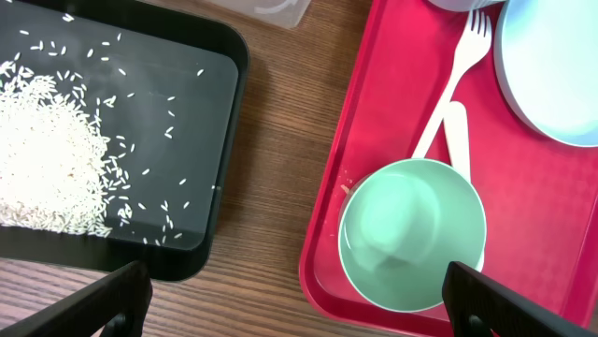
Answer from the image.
Give the horizontal offset in the image from the fingertips to the cup @ [412, 228]. In cm, please. A rough figure will do.

10 cm right

fingers to the red tray @ [534, 174] how far
In cm, please. A rough figure will do.

About 31 cm

to reach the shallow black rectangular tray @ [175, 261] do the jaws go right? Return a boolean.

False

How far forward, along the gripper's axis, is the cup @ [412, 228] from the tips of the jaws? In cm, please. A rough figure will do.

About 15 cm

how much further does the gripper need to advance to be level with the shallow black rectangular tray @ [175, 261]
In cm, please. A rough figure will do.

About 11 cm

